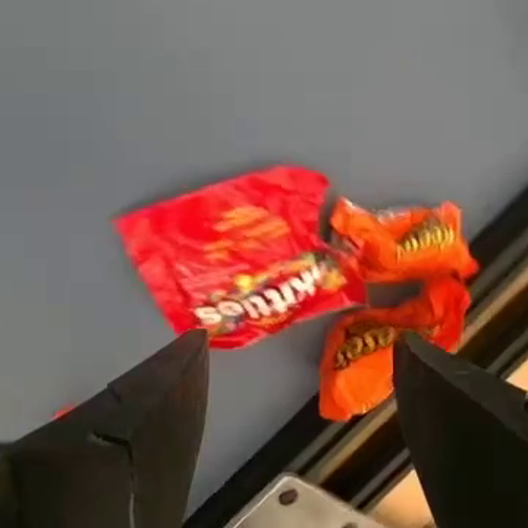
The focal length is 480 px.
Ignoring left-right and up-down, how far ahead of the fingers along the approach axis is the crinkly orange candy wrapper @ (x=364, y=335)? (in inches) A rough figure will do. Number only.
3

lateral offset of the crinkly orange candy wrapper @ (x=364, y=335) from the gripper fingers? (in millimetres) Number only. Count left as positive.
-33

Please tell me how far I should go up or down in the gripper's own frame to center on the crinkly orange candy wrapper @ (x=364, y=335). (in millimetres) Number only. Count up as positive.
-41

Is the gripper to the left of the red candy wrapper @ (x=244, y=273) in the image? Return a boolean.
false

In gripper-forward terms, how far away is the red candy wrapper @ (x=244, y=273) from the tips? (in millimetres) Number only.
65

